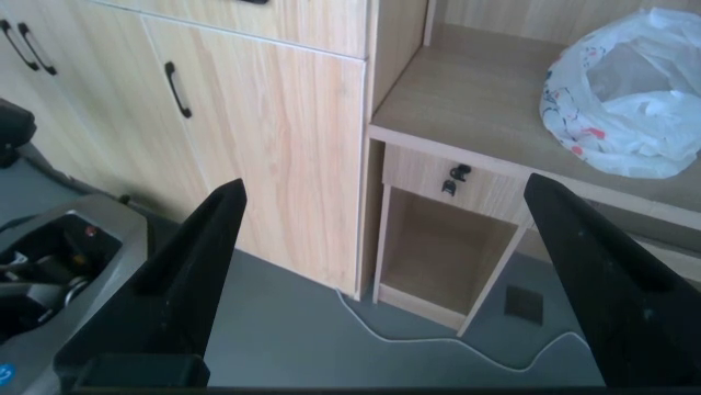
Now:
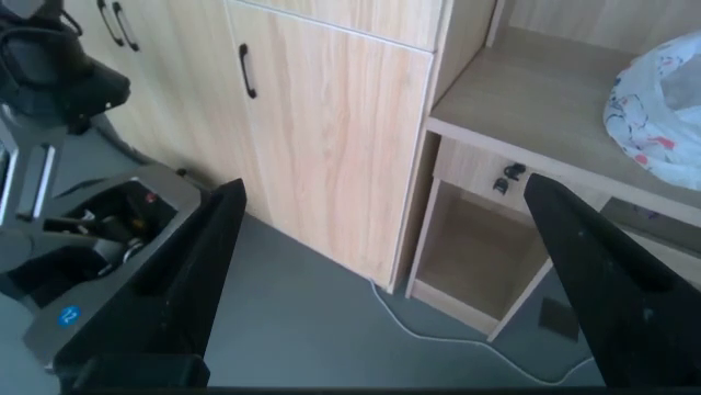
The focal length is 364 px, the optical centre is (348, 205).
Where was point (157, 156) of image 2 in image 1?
[96, 183]
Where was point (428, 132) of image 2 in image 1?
[372, 140]
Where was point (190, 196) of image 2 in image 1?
[135, 225]
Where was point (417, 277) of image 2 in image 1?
[382, 281]
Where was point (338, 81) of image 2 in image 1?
[274, 94]
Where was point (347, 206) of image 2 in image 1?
[302, 220]
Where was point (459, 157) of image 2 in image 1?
[405, 162]
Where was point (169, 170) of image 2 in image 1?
[110, 198]
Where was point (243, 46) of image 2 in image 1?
[169, 64]
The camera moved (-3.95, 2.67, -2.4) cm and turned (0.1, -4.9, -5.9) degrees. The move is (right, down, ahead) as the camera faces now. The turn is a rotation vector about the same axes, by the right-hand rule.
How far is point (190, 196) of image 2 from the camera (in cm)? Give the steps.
In image 1: (135, 225)
Lens distortion: small
Without the rotation = (135, 225) rotated by (-0.1, 4.9, 5.9) degrees = (174, 205)
Disparity in x = 174 - 190 = -16 px
Pixels from centre = 174 - 348 = -174 px
Depth = (focal length * move right - pixels from centre * move ahead) / disparity = (364 * (-3.95) - (-174) * (-2.4)) / (-16) = (-1437.8 - 417.6) / (-16) = -1855.4 / (-16) = 116.0 cm
